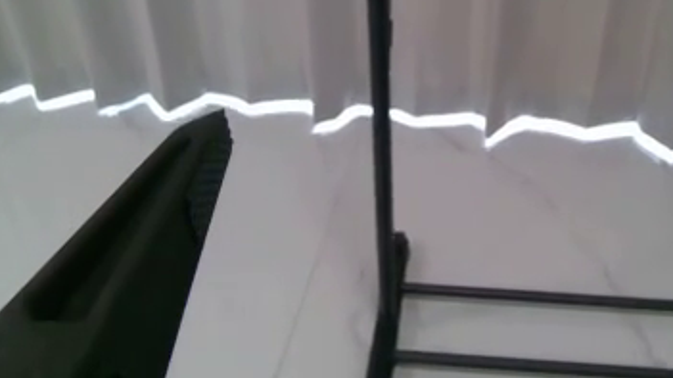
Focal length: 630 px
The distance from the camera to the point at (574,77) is 1.4 m.
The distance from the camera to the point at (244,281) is 1.1 m.
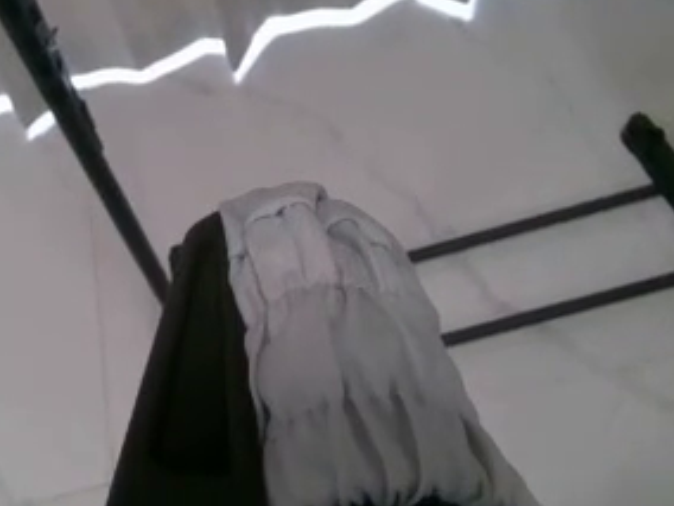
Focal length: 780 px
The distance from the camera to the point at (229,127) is 1.4 m.
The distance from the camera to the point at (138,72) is 1.5 m.
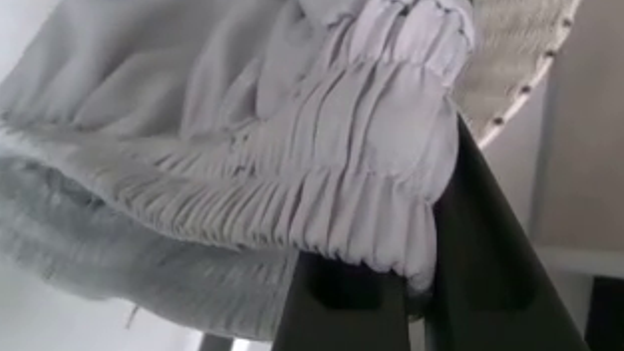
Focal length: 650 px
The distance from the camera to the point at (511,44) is 0.6 m.
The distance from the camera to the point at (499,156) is 1.1 m.
